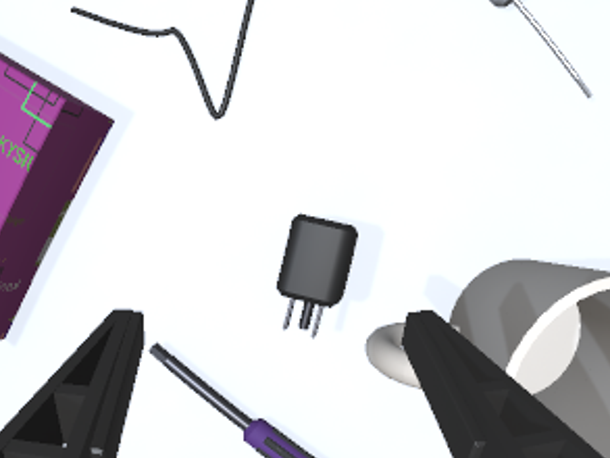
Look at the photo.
Find the distance between the plug at (315, 265) and the camera. Measure in mm. Use a full sentence. Measured from the camera, the plug at (315, 265) is 218 mm away.
What depth would a depth sensor at the camera report for the screwdriver at (280, 448)? Measure in mm. Use a full sentence. The picture puts the screwdriver at (280, 448) at a depth of 239 mm.
Would you say pixel (248, 346) is behind the mug at (588, 357), depth-wise, from the camera's view? yes
Give the 3D distance separating the mug at (588, 357) and pixel (248, 346). Measure in mm. Use a full sentence. In the real scene, the mug at (588, 357) and pixel (248, 346) are separated by 158 mm, point to point.
